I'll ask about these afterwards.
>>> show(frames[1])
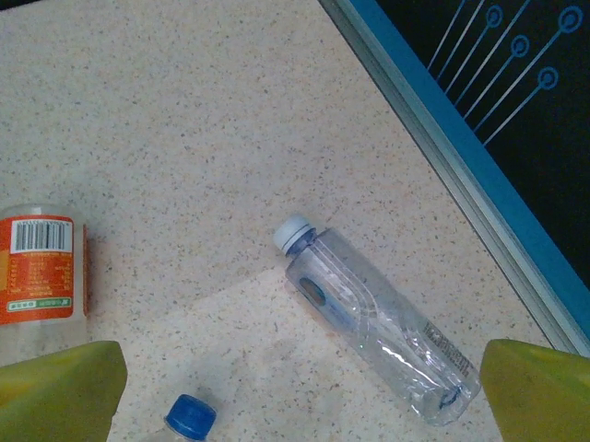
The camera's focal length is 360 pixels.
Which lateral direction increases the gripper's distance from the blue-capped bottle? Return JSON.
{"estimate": "left"}
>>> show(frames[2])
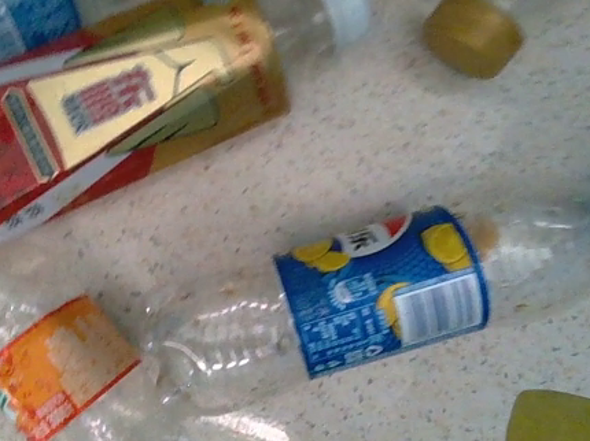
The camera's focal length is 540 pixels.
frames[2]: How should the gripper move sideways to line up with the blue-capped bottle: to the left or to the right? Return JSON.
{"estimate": "right"}
